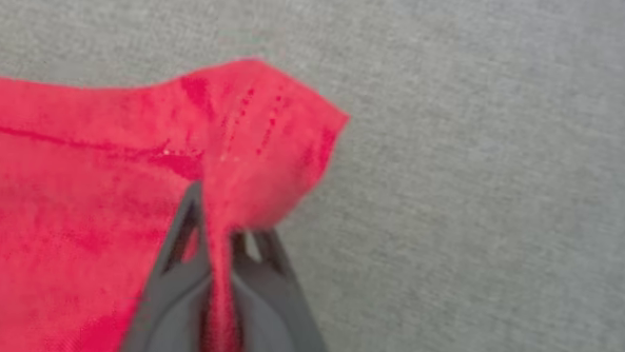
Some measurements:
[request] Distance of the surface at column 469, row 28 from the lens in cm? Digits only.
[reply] 21.4
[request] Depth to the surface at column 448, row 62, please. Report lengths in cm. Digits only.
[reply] 20.8
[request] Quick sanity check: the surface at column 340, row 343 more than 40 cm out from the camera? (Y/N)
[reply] N.
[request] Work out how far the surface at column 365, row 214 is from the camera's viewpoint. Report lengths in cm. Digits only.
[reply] 18.6
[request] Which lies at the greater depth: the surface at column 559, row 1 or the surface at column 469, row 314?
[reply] surface at column 559, row 1
